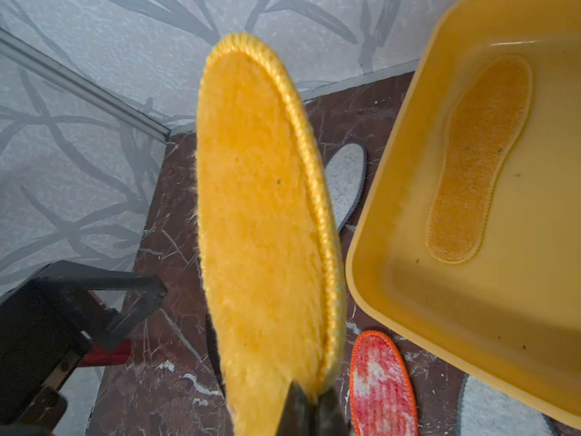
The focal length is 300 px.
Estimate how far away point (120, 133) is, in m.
0.756
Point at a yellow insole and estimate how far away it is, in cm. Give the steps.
Position in the image: (487, 117)
Edges: (436, 258), (510, 55)
Apparent size = √((510 - 436)² + (258 - 55)²) = 216 px
Actual size ≈ 24.0 cm
Distance from the camera = focal length · actual size / apparent size = 300 · 24.0 / 216 = 33.3 cm
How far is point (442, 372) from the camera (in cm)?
31.5
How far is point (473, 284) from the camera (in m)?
0.318
